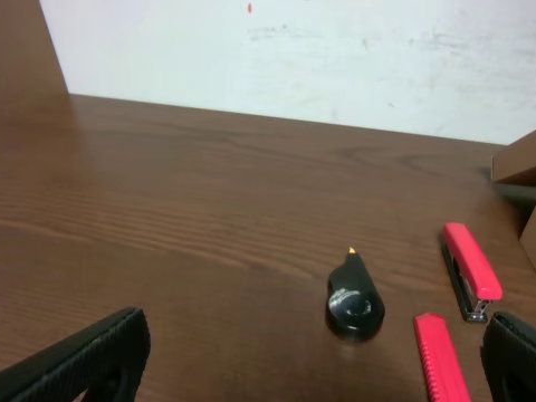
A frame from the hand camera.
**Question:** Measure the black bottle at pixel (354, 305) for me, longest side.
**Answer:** 6.1 centimetres

